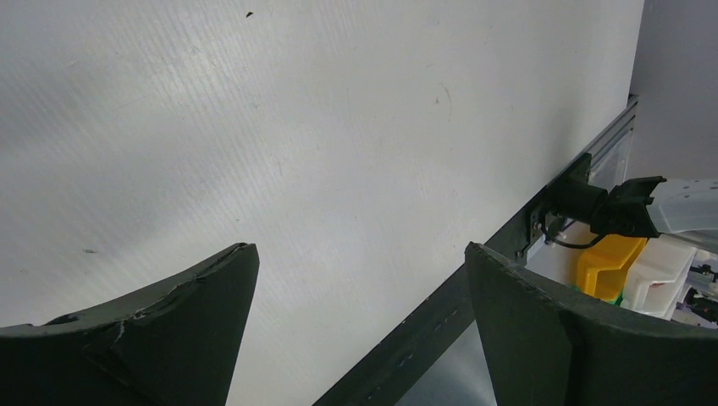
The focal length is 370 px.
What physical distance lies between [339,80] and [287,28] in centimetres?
5.5

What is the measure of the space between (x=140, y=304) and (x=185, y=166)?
0.17 meters

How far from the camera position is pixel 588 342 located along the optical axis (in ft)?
0.22

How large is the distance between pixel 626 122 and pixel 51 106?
2.827 feet

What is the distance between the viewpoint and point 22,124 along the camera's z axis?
0.587 feet

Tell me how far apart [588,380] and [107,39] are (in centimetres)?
24.4

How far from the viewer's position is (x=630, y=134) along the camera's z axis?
75.3cm

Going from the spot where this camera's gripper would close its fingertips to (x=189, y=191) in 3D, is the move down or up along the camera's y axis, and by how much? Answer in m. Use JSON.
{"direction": "up", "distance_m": 0.029}

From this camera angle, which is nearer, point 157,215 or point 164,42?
point 164,42

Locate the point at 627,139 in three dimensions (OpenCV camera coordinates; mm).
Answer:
(545, -141, 752)

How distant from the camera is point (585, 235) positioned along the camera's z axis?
752 millimetres

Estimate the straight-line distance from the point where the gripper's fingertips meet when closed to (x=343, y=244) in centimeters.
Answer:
19.3

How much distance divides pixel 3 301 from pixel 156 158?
0.11 meters

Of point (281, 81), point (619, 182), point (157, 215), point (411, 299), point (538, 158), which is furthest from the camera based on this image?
point (619, 182)

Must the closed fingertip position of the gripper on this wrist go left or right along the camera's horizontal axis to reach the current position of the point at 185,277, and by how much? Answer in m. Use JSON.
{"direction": "left", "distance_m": 0.049}

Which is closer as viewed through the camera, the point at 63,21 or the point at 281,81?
the point at 63,21

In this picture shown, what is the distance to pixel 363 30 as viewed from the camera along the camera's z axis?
0.28 meters

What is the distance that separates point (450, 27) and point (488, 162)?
0.18m

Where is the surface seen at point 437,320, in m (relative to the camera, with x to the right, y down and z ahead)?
(0.099, 0.156, 0.502)

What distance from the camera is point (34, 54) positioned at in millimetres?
173

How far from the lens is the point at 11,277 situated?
0.20m

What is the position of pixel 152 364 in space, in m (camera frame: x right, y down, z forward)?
(-0.045, 0.033, 0.076)

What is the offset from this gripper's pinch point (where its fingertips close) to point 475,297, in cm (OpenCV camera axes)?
(4.3, 1.5, -1.3)

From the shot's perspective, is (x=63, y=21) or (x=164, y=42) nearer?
(x=63, y=21)

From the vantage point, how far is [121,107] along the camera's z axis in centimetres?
20.1

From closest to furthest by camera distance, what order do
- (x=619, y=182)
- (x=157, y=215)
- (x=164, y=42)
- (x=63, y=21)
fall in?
(x=63, y=21)
(x=164, y=42)
(x=157, y=215)
(x=619, y=182)

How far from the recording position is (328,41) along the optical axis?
26.5 centimetres
